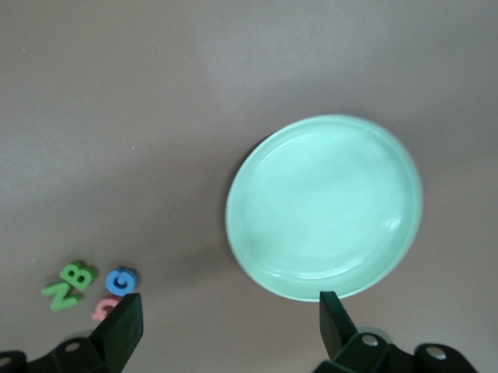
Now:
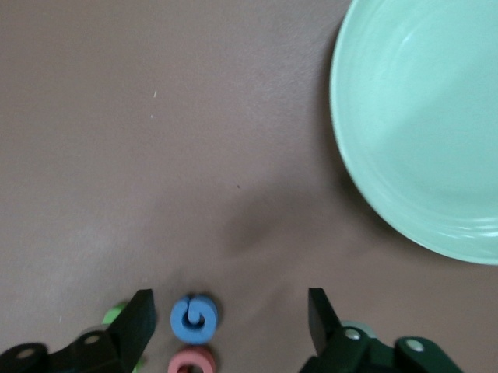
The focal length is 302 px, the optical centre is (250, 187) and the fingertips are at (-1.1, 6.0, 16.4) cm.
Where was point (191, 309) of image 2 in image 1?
[121, 276]
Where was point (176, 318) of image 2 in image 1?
[110, 279]
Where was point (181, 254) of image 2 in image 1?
[123, 244]
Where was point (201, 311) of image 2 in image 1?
[127, 279]
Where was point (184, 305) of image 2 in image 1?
[117, 273]
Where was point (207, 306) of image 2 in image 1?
[131, 277]
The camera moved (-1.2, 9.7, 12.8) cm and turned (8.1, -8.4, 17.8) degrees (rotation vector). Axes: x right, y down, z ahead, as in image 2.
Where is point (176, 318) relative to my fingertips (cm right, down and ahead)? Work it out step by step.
Same point in image 1: (110, 279)
Lens distortion: small
With the camera's turn undone = (110, 279) rotated by (-8.1, 8.4, -17.8) degrees = (194, 355)
Shift in y = 355 - 318 = 37 px
Pixels from centre = 355 - 187 = 168 px
Depth = (focal length * move down - pixels from centre * move ahead) / shift = (302 * 9.7 - 168 * 12.8) / 37 = (2929.4 - 2150.4) / 37 = 779 / 37 = 21.1 cm
Right of the camera = (x - centre x) * depth / focal length = (176 - 250) * 21.1 / 302 = -5.2 cm
Down from the camera = (y - centre y) * depth / focal length = (318 - 187) * 21.1 / 302 = 9.2 cm
Offset = (right, down, depth) - fingertips = (-5.2, 9.2, 21.1) - (-1.1, 6.0, 16.4) = (-4.1, 3.2, 4.7) cm
Between the fingers? no
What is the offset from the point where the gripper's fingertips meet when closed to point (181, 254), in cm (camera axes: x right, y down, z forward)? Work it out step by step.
Same point in image 1: (123, 244)
Lens distortion: small
With the camera's turn undone = (123, 244) rotated by (-8.1, 8.4, -17.8) degrees = (197, 315)
Shift in y = 315 - 254 = 61 px
Pixels from centre = 315 - 187 = 128 px
Depth = (focal length * move down - pixels from centre * move ahead) / shift = (302 * 9.7 - 128 * 12.8) / 61 = (2929.4 - 1638.4) / 61 = 1291 / 61 = 21.2 cm
Right of the camera = (x - centre x) * depth / focal length = (181 - 250) * 21.2 / 302 = -4.8 cm
Down from the camera = (y - centre y) * depth / focal length = (254 - 187) * 21.2 / 302 = 4.7 cm
Offset = (right, down, depth) - fingertips = (-4.8, 4.7, 21.2) - (-1.1, 6.0, 16.4) = (-3.7, -1.3, 4.8) cm
Between the fingers? no
